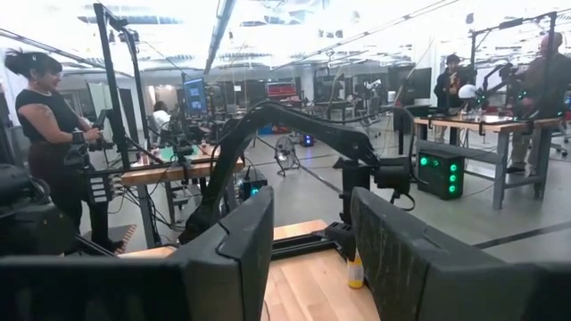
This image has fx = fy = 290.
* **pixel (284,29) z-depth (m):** 5.4
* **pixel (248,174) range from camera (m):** 3.2
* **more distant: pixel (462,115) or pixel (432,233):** pixel (462,115)
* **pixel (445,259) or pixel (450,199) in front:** pixel (445,259)
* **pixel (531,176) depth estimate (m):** 3.3
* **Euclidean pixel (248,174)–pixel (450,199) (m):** 2.4
